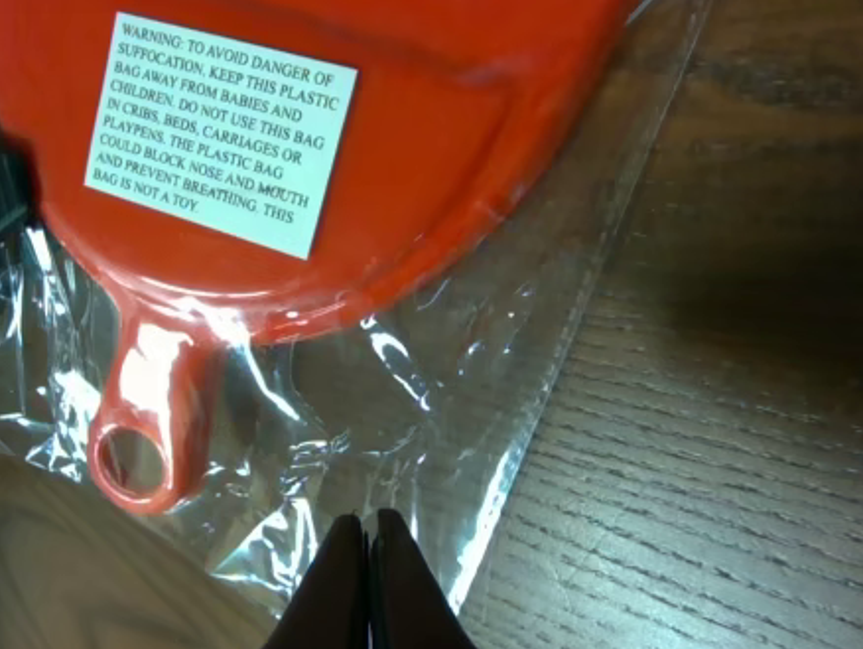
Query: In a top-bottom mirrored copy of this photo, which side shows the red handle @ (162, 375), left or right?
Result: left
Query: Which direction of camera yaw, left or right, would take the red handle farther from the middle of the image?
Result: right
